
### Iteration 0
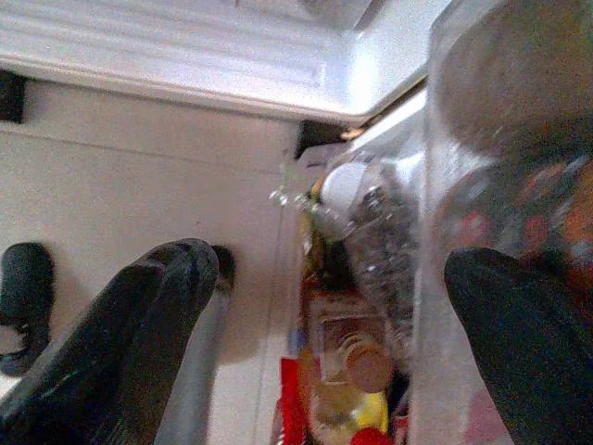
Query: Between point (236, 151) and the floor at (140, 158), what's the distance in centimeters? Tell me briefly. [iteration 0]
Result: ~15.2 cm

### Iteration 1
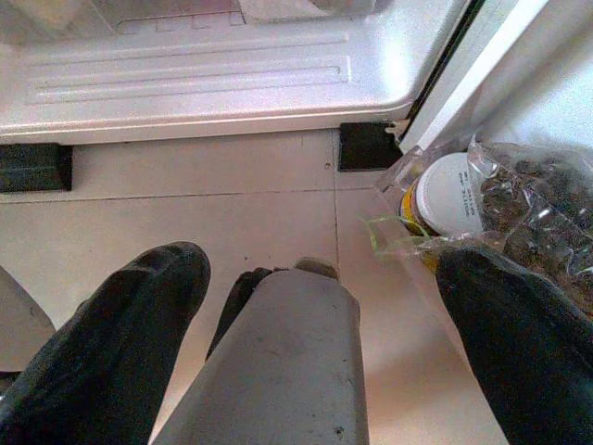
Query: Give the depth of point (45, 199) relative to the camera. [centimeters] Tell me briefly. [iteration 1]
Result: Looks like 60.0 cm.
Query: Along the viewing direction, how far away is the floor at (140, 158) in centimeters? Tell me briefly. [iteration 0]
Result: Depth: 59.4 cm.
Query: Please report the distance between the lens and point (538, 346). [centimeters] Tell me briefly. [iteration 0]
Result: Somewhere near 6.8 cm.
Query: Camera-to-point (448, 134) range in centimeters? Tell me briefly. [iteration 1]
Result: Roughly 37.0 cm from the viewpoint.
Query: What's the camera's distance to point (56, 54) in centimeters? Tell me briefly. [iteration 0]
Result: 48.4 cm.
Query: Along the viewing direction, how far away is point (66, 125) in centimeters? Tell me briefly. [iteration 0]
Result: Looks like 57.6 cm.
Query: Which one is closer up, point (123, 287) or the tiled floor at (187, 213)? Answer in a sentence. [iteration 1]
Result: The nearer one is point (123, 287).
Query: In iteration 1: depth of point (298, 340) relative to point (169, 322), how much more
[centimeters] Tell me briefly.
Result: By about 7.6 cm.
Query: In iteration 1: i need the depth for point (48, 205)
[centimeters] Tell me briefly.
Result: Estimated at 59.8 cm.
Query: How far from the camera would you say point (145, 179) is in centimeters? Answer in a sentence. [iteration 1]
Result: The depth is 58.1 cm.
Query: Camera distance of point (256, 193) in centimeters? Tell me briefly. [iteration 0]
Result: 62.5 cm or so.
